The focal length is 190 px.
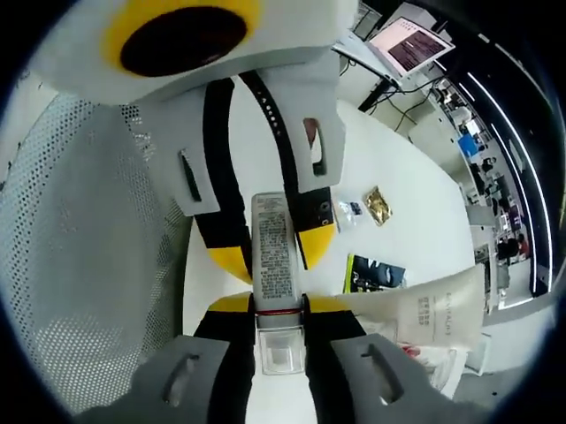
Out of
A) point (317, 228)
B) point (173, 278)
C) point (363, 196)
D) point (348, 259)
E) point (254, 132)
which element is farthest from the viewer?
point (363, 196)

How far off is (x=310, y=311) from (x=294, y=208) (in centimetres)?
5.3

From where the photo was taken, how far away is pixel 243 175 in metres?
0.235

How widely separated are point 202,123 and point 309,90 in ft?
0.147

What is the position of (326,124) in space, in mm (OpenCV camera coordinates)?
(20, -37, 71)

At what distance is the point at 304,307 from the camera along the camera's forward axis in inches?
3.79

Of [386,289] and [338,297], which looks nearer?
[338,297]

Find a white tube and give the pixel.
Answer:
[438, 317]

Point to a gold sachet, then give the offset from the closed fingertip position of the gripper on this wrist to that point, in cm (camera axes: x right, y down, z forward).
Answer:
(378,205), offset (16.6, -6.8, 17.9)

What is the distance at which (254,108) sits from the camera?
0.286m

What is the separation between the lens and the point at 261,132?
271 mm

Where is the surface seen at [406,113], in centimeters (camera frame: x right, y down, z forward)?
(239.8, -188.2, 257.9)

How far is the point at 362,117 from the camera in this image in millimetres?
410

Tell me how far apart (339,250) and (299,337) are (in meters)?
0.172

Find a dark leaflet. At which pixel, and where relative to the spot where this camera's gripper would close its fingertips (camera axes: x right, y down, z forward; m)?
[375, 274], offset (0.136, 0.041, 0.124)

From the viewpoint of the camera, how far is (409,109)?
8.050 ft

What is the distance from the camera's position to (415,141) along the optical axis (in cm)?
207.7

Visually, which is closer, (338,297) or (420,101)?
(338,297)

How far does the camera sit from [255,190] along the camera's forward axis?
234mm

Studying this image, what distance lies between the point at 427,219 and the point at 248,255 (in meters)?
0.485
